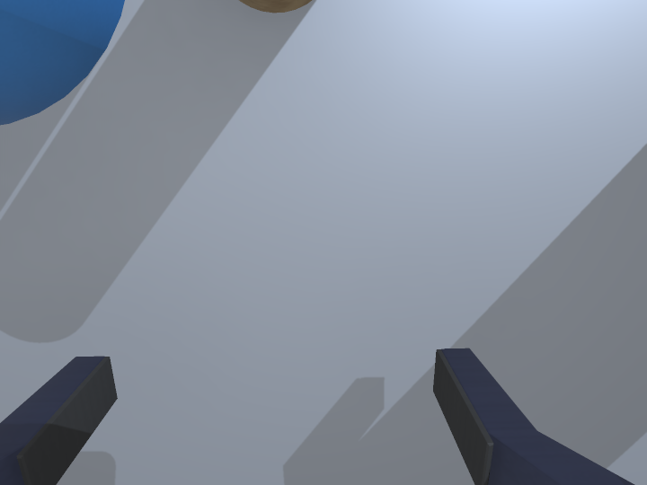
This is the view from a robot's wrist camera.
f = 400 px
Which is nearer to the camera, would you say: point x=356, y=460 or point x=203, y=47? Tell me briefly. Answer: Point x=203, y=47.
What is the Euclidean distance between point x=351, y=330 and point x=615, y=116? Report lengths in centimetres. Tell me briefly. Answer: ~9.4 centimetres
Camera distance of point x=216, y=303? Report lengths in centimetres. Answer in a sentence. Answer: It's about 11.9 centimetres away.
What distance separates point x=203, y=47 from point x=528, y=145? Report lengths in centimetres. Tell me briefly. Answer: Just about 8.9 centimetres.
